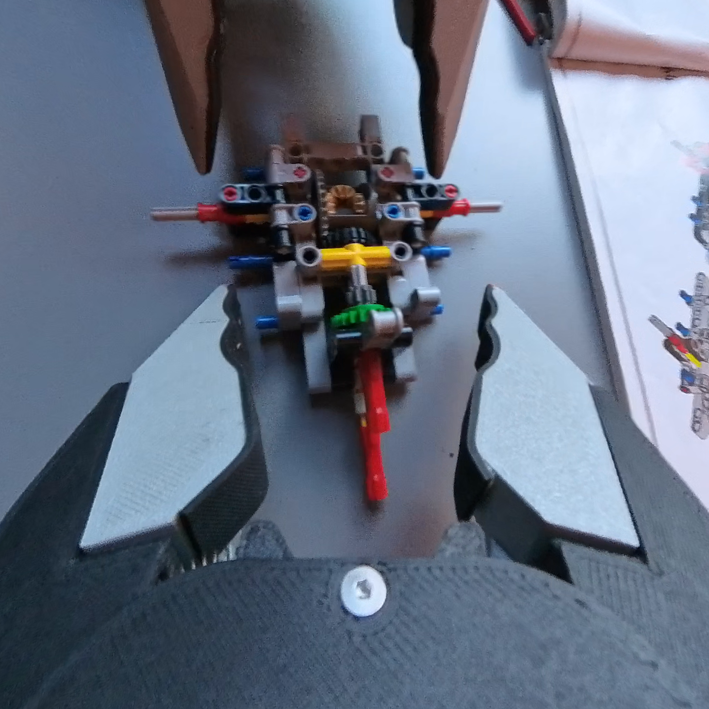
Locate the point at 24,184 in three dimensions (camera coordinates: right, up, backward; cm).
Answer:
(-12.8, 6.7, -14.9)

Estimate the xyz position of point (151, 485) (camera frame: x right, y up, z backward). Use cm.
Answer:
(-3.5, -2.2, -6.9)

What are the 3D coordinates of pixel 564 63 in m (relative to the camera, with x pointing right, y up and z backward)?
(0.110, 0.152, -0.189)

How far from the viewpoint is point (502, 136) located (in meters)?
0.180

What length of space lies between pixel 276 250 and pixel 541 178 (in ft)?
0.441

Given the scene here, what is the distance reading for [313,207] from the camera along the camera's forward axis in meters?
0.132

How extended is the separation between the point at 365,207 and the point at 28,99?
14.8cm

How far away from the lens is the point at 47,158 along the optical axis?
0.497 ft

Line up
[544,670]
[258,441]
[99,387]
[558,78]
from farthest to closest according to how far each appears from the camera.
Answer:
[558,78] > [99,387] > [258,441] > [544,670]

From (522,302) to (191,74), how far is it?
0.146 meters

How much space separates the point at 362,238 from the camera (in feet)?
0.457

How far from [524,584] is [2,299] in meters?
0.179

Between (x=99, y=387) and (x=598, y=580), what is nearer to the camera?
(x=598, y=580)

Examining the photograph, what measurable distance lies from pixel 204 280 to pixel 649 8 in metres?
0.267

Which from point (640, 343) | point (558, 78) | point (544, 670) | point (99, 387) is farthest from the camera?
point (558, 78)

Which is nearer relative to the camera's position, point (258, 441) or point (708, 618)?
point (708, 618)

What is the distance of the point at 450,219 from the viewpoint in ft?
0.553

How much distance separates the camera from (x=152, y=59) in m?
0.165

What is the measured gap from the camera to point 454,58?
117 mm

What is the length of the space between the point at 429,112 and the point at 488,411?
107 millimetres

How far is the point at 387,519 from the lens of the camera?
0.469ft

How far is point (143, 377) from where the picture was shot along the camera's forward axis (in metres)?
0.091

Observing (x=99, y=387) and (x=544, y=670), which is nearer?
(x=544, y=670)
